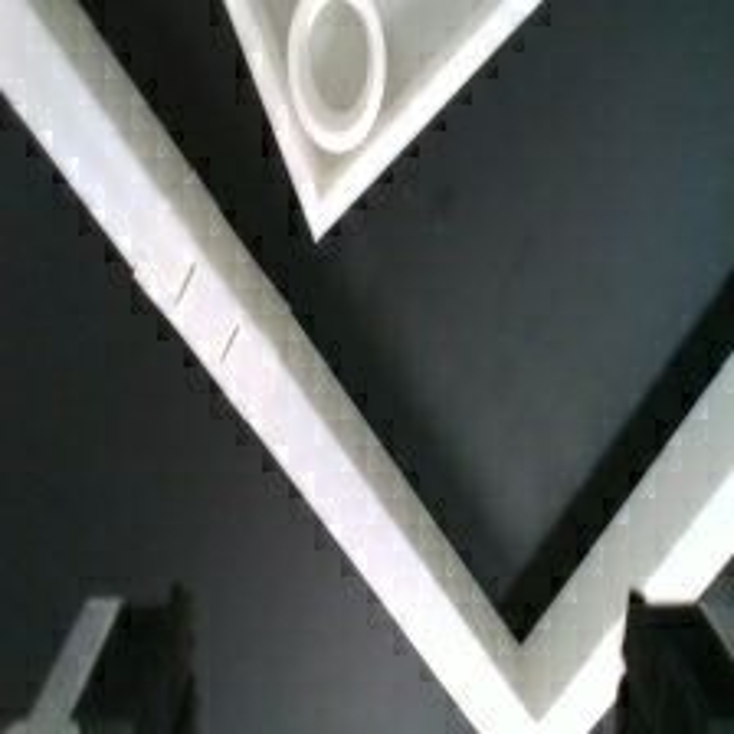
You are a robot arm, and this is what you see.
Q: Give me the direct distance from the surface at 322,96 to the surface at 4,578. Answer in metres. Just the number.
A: 0.207
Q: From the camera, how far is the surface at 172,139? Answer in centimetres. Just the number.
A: 20.7
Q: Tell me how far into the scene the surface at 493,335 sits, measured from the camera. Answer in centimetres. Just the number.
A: 22.3
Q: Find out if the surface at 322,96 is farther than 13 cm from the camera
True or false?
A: true
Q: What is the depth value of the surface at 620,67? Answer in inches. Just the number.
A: 7.8
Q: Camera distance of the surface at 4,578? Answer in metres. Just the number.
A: 0.254
